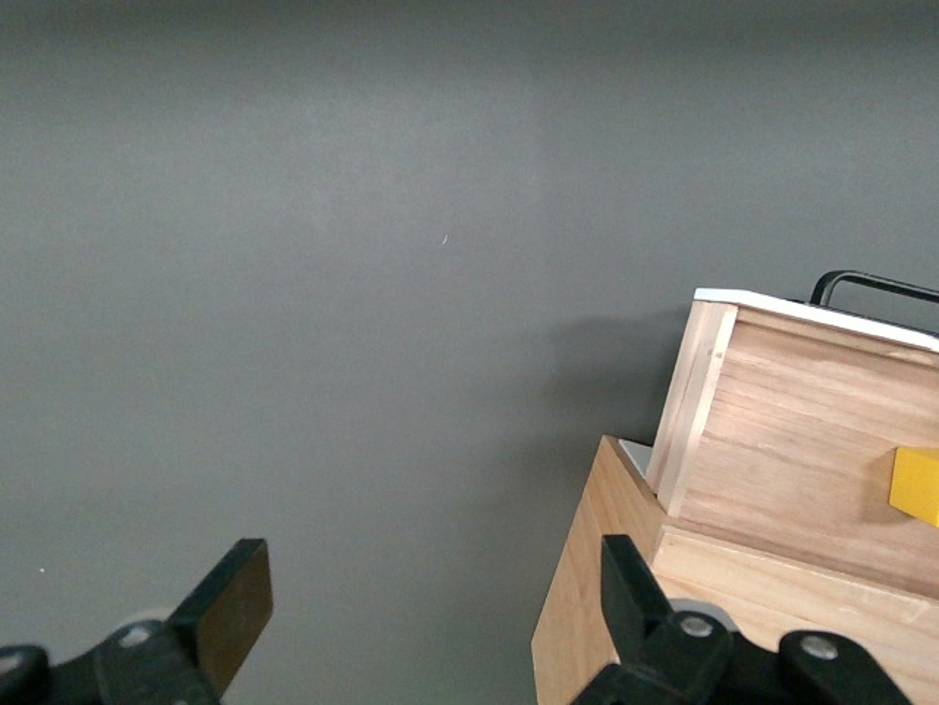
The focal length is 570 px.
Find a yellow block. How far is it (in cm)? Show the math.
Pixel: (914, 485)
Edges: (914, 448), (914, 514)
Span in the image = 514 - 448 = 66 px
Physical span ≈ 5.0 cm
Distance = focal length · physical span / span in the image = 570 · 5.0 / 66 = 43.2 cm
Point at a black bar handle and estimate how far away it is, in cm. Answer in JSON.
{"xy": [823, 290], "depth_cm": 40.8}
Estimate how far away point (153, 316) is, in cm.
57.9
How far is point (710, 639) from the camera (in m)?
0.101
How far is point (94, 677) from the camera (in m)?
0.100
